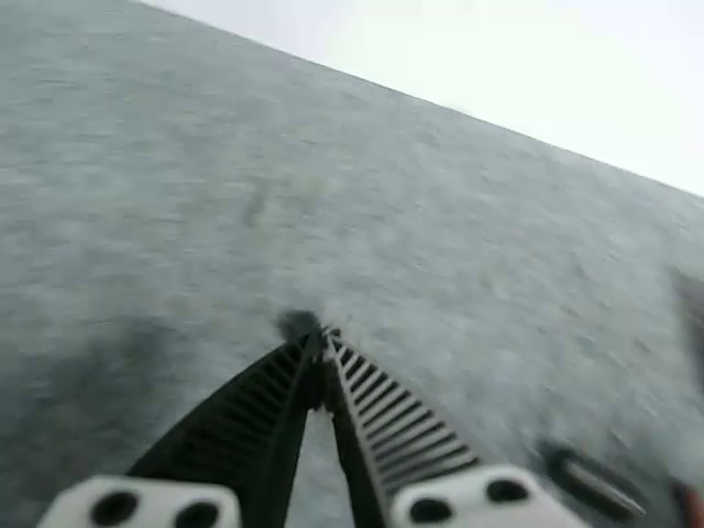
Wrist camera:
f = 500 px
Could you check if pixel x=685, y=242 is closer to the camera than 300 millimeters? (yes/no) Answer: No
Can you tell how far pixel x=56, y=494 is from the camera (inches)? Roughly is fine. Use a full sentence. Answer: In camera coordinates, pixel x=56, y=494 has a depth of 7 inches.
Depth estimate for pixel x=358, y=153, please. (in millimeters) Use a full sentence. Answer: Along the camera's viewing axis, pixel x=358, y=153 is 357 millimeters out.
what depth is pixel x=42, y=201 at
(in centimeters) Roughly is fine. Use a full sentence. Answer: Pixel x=42, y=201 is at a depth of 26 centimeters.
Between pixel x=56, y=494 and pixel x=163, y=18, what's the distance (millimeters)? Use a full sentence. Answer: Measured in 3D, the distance from pixel x=56, y=494 to pixel x=163, y=18 is 380 millimeters.
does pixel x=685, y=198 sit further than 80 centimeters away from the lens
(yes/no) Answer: No
